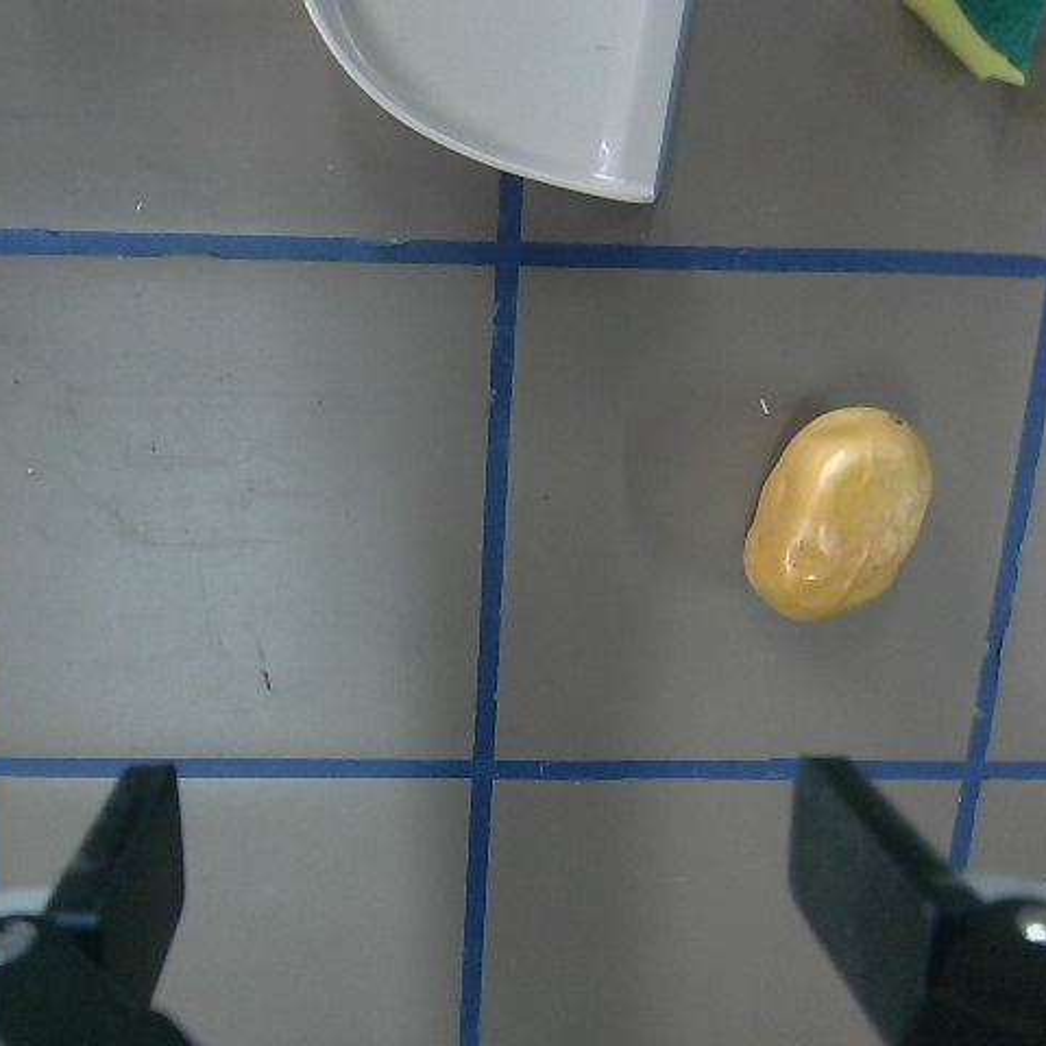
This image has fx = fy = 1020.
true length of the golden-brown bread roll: 0.092 metres.
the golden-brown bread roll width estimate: 0.063 metres.
